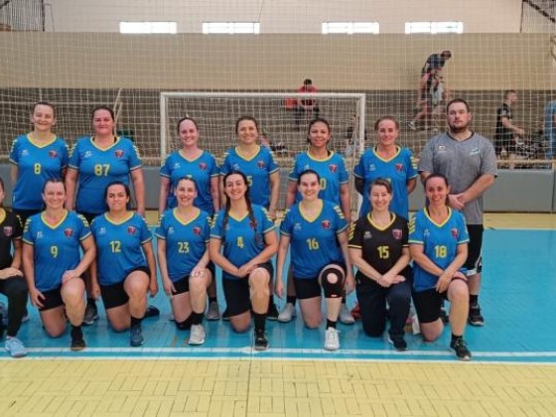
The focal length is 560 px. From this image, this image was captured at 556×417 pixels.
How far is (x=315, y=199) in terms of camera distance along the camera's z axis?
4243 millimetres

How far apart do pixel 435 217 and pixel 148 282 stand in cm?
215

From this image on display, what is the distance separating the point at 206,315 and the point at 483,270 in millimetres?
3331

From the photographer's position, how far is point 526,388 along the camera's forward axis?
3.42 metres

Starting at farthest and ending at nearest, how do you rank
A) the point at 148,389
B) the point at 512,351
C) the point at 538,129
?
the point at 538,129 → the point at 512,351 → the point at 148,389

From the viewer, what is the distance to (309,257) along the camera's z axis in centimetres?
430

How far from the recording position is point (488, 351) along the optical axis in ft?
13.1

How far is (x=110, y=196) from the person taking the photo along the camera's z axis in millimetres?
4060

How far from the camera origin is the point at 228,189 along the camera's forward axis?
4.12m

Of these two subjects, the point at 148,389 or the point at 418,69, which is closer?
the point at 148,389

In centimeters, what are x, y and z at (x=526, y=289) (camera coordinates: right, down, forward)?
(244, 79, 556)

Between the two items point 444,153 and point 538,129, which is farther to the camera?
point 538,129

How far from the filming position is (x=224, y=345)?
404 centimetres

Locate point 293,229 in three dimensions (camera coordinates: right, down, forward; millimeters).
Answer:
(116, 164, 4276)

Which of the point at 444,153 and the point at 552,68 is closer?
the point at 444,153

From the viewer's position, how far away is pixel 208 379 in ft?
11.3

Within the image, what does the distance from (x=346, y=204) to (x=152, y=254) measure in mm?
1639

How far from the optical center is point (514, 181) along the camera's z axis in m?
10.4

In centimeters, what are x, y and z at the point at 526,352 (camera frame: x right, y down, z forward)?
(175, 102, 399)

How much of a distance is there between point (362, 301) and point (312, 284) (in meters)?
0.40

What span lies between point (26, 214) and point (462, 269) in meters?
3.50

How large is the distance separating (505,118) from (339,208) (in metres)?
7.86

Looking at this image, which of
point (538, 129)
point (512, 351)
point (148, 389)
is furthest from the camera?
point (538, 129)
